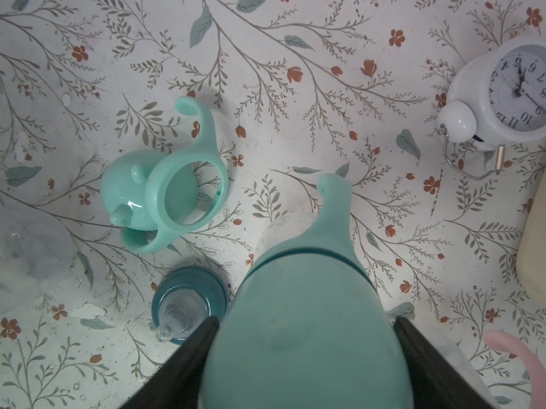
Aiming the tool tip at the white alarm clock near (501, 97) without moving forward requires 0.17 meters right and 0.07 meters up.
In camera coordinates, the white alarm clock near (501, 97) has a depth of 0.20 meters.
